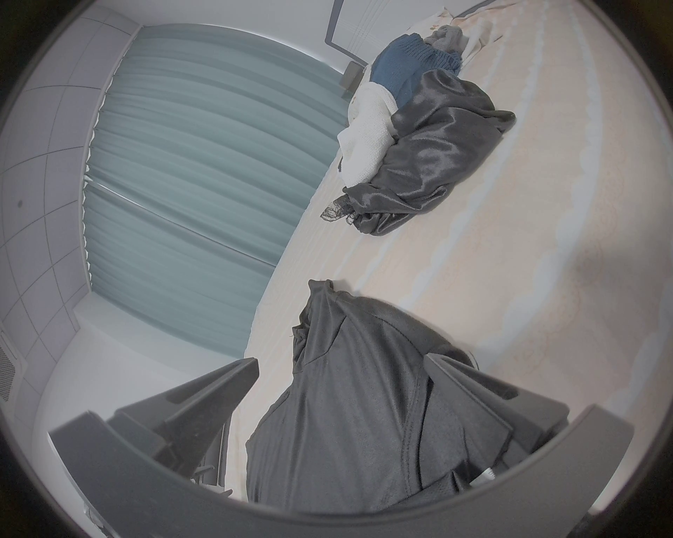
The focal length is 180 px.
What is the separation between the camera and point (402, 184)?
0.182 m

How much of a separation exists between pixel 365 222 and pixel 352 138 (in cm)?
12.5

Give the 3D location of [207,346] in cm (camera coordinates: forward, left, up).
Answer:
(199.1, 171.0, -102.3)

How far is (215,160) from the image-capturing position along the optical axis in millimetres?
1100

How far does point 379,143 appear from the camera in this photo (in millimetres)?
205

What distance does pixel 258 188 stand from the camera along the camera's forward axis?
129.4 centimetres

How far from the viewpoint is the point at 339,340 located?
216 mm

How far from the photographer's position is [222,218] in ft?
4.376

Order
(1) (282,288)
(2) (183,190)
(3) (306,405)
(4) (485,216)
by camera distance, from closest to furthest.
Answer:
(4) (485,216) < (3) (306,405) < (1) (282,288) < (2) (183,190)

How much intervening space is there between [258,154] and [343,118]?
70.6 centimetres

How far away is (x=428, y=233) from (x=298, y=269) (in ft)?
1.561

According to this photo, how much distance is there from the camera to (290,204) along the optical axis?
4.643 ft

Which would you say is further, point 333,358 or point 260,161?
point 260,161

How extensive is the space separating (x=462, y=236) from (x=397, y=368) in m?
0.117

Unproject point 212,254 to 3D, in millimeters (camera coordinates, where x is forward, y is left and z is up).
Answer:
(1464, 1130, 133)

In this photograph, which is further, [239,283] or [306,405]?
[239,283]

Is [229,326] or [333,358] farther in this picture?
[229,326]

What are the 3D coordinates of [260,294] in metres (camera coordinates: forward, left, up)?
(1.775, 0.771, -0.257)

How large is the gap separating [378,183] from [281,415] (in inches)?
15.80

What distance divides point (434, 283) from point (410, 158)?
0.428 ft

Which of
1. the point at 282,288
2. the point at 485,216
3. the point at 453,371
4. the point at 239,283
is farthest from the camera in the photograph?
the point at 239,283

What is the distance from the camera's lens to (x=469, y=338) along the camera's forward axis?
95 millimetres

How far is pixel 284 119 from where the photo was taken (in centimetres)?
107.9
